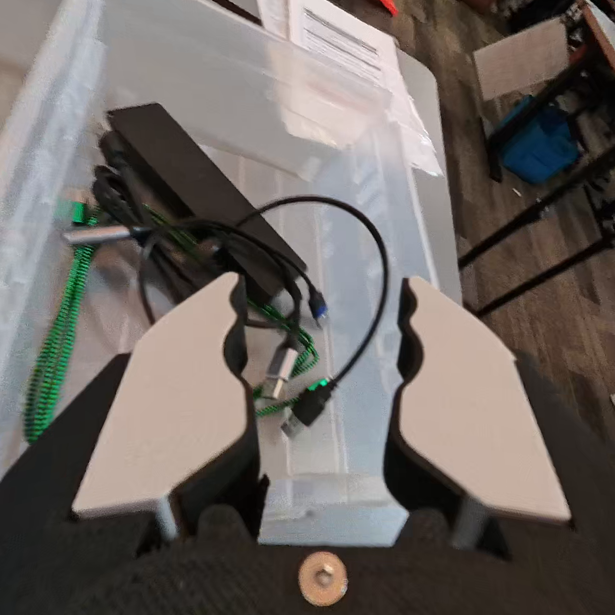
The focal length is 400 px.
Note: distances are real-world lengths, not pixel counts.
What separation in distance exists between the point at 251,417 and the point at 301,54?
0.29m

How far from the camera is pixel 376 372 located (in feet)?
0.85

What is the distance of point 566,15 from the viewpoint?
193.1 centimetres

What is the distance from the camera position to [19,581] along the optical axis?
5.5 cm

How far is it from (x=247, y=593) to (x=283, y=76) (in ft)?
1.06

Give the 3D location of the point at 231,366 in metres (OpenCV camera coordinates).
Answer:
(-0.018, 0.015, 0.101)

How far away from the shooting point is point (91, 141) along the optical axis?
0.29 m

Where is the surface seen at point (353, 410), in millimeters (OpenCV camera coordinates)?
(33, 71, 273)

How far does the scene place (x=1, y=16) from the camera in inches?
12.12

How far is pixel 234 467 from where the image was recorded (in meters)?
0.07

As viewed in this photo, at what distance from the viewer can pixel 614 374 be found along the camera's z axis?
186.1 centimetres

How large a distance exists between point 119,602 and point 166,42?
320 millimetres

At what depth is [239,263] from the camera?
0.27m

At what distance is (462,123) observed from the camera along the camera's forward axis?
235.1cm

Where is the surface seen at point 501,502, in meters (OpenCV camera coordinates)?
(0.031, 0.031, 0.063)
